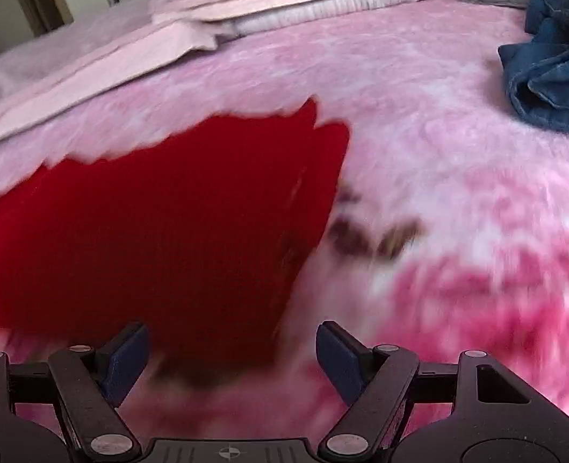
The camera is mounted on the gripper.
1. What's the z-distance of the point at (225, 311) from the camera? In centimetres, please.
~24.3 centimetres
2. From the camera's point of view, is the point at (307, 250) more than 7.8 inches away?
Yes
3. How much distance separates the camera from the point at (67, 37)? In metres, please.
~0.777 metres
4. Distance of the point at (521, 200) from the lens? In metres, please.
~0.263 metres
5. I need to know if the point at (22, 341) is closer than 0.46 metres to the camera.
Yes
